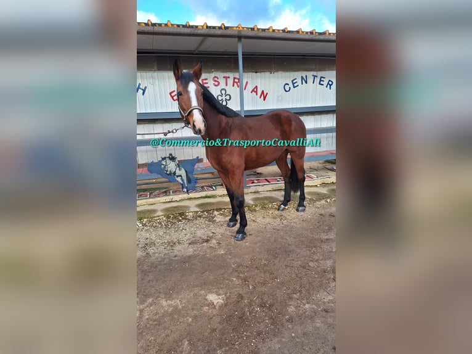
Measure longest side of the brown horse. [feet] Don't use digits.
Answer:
Eight feet.
